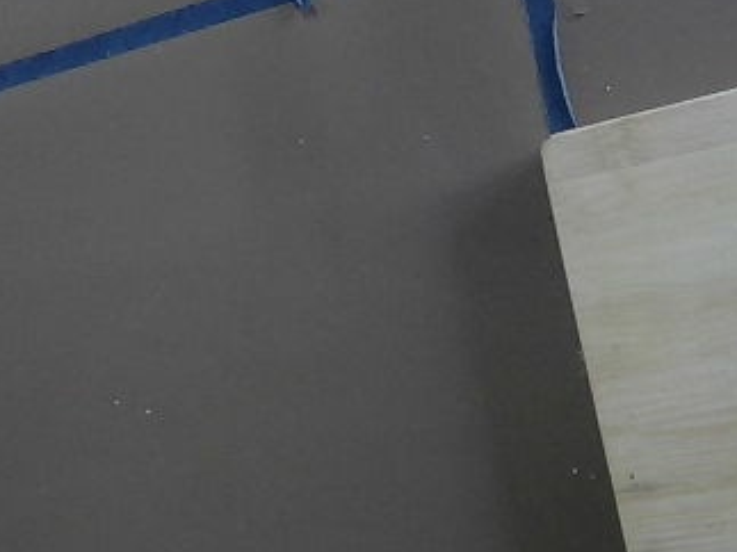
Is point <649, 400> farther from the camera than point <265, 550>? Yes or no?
no

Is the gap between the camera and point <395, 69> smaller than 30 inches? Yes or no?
yes

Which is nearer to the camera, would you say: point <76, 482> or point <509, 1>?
point <509, 1>

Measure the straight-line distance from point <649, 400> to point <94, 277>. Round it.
8 inches

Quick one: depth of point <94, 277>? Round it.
16 inches

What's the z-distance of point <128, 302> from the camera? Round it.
16 inches

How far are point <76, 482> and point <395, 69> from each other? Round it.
8 inches

